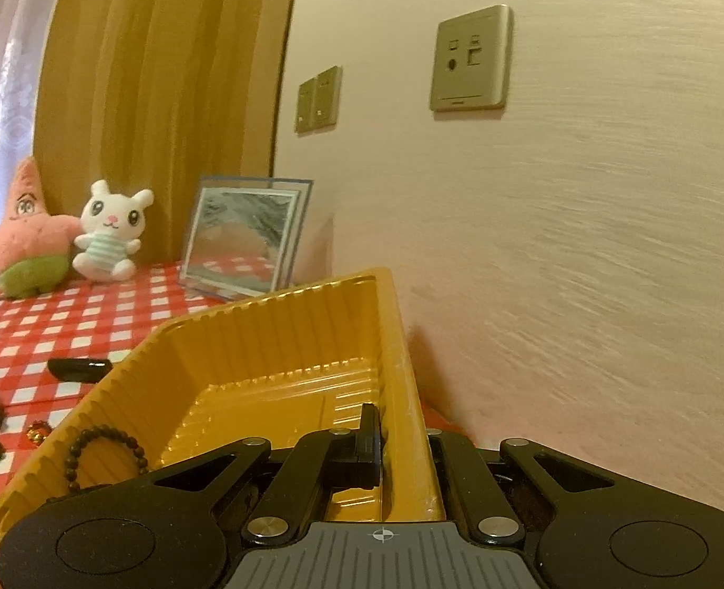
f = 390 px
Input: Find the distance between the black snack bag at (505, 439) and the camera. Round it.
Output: not visible
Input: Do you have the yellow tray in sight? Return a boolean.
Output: true
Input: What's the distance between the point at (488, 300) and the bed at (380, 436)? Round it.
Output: no bed in this image
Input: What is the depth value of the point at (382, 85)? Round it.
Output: approximately 15 inches
